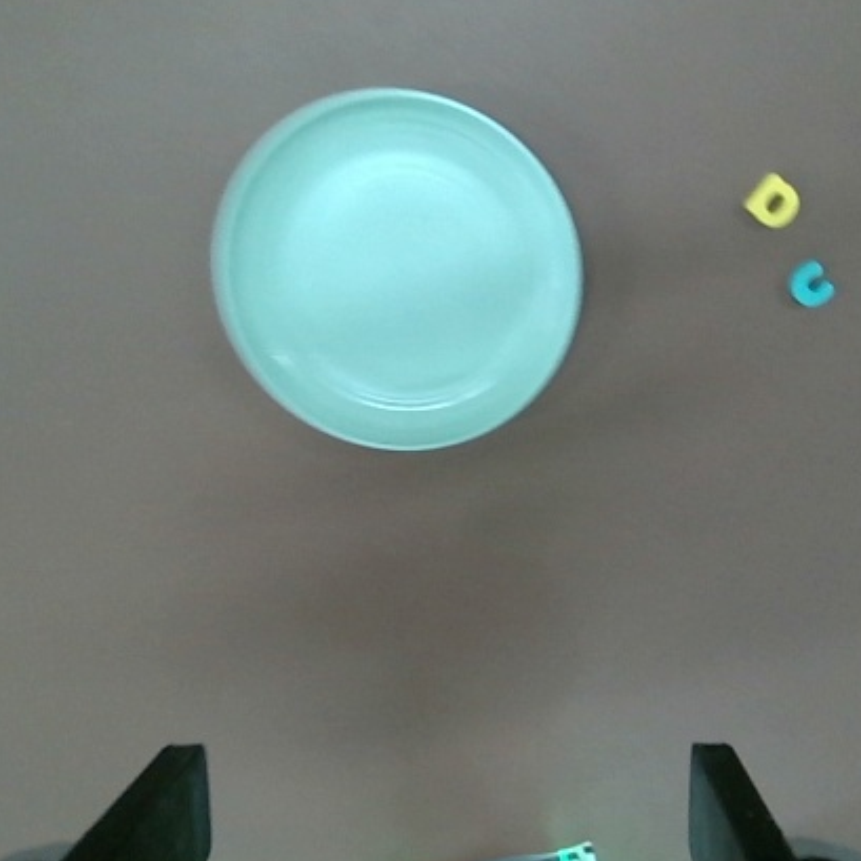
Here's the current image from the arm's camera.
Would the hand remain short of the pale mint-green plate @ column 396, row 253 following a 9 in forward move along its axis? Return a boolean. true
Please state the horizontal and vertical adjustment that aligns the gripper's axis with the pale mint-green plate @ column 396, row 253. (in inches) 2.0 in to the left and 5.8 in up
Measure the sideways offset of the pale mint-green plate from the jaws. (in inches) 2.0 in to the left
